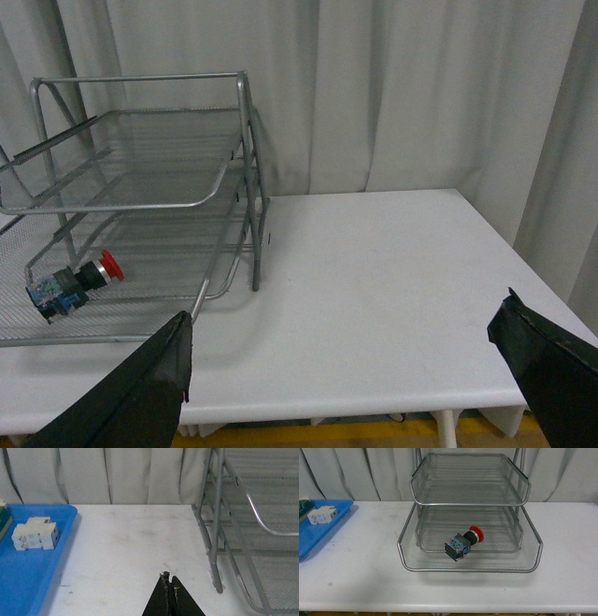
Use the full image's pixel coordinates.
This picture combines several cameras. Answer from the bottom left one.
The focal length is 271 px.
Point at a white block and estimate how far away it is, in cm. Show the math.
Position in the image: (34, 535)
Edges: (12, 534), (58, 532)
Apparent size = sqrt((58 - 12)^2 + (534 - 532)^2) = 46 px
Physical size: about 8.4 cm
Distance = focal length * physical size / apparent size = 271 * 8.4 / 46 = 49.5 cm
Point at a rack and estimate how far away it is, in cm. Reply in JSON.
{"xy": [218, 487], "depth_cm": 44.9}
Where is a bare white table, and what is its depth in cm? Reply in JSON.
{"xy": [121, 556], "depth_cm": 52.1}
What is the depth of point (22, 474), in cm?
61.8
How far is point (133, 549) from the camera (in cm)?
53.7
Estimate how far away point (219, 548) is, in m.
0.529
